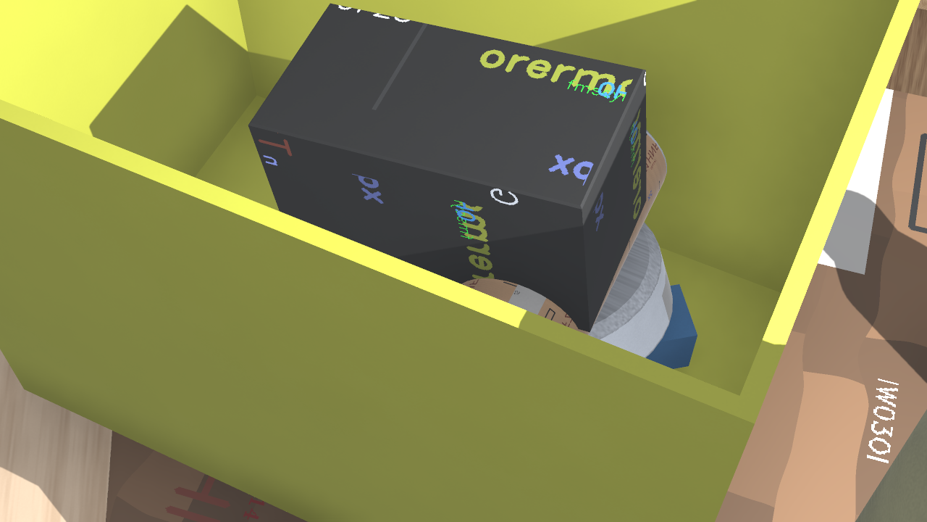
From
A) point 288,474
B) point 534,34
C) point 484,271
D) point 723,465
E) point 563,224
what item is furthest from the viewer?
point 534,34

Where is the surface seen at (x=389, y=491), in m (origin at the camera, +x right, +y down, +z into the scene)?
(-0.027, 0.084, 0.468)

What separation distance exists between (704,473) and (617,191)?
5.31 inches

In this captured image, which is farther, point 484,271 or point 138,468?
point 138,468

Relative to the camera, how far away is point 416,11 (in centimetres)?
56.0

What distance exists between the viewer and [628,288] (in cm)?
51.9

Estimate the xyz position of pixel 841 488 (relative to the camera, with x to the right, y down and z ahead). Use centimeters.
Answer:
(16.2, 9.7, 54.7)

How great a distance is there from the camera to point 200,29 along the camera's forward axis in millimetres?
590

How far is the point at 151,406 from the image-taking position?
0.514 m

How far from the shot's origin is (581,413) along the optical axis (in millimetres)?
355

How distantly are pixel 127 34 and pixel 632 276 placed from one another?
0.234 meters

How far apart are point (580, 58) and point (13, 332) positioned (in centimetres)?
25.5

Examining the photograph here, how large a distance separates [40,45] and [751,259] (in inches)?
12.68

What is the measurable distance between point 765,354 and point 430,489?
0.521 feet

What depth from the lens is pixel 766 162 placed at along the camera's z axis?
0.535 m

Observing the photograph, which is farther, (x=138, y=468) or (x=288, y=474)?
(x=138, y=468)

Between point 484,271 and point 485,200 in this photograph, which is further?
point 484,271

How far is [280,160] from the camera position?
1.527 ft

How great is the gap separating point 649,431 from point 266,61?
362 mm

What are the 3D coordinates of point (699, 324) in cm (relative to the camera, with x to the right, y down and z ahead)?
(10.9, 2.9, 58.9)

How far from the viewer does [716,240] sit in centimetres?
59.0

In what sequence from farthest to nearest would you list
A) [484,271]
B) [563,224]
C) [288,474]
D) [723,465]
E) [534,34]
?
[534,34]
[288,474]
[484,271]
[563,224]
[723,465]

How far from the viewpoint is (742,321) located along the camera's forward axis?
1.935 ft
